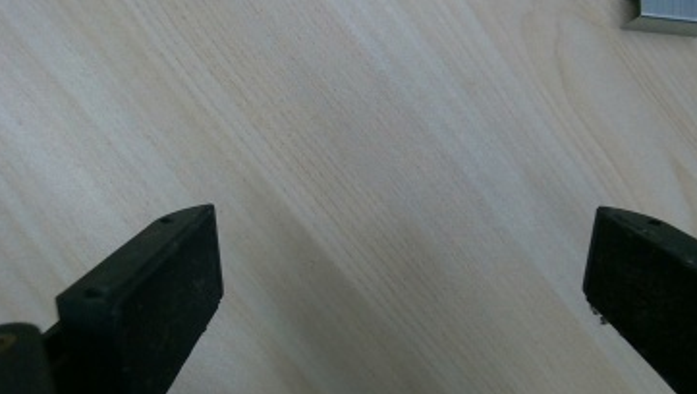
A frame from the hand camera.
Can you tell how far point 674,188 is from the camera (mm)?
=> 153 millimetres.
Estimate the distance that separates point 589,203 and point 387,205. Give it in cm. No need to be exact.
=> Around 8 centimetres, point to point.
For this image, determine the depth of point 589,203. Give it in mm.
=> Depth: 148 millimetres.
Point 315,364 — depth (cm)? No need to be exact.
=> Roughly 13 centimetres from the viewpoint.
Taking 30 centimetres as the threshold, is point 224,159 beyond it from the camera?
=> No
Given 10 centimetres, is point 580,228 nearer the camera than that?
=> No
